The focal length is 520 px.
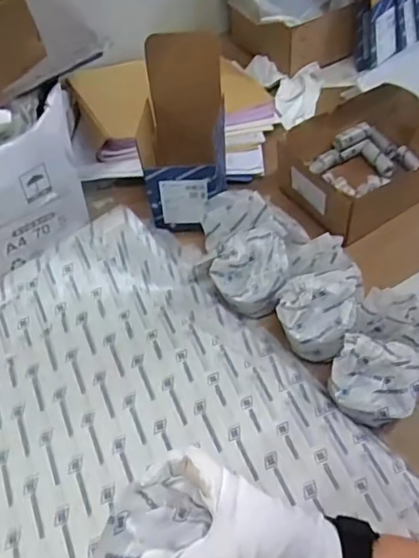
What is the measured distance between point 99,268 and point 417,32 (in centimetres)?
74.0

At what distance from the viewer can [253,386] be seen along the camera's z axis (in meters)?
0.559

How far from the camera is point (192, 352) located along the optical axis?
0.588m

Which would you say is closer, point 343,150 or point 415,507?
point 415,507

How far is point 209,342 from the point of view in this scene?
0.593 meters

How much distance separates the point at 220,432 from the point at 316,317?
0.163 metres

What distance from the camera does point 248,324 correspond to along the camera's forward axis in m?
0.631

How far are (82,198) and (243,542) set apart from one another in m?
0.482

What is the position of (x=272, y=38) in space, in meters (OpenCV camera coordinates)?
(0.110, -0.423, 0.933)

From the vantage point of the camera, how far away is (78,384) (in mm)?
573

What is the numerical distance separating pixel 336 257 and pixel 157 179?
0.244 m

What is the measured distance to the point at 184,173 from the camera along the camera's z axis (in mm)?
658

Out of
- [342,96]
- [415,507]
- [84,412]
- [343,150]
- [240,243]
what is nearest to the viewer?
[415,507]

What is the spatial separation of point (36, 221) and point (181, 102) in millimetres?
234

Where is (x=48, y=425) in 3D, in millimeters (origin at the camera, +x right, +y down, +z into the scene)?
(-170, 156, 544)

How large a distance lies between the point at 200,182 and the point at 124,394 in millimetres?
285

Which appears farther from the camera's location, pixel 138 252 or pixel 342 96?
pixel 342 96

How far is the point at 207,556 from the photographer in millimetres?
300

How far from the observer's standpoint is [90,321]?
626 mm

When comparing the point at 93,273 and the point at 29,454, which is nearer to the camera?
the point at 29,454

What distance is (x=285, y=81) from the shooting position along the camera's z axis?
916 mm

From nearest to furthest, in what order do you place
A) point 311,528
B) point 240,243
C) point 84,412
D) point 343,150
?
point 311,528, point 84,412, point 240,243, point 343,150

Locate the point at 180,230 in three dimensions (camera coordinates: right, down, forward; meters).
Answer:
(-0.041, -0.067, 0.730)
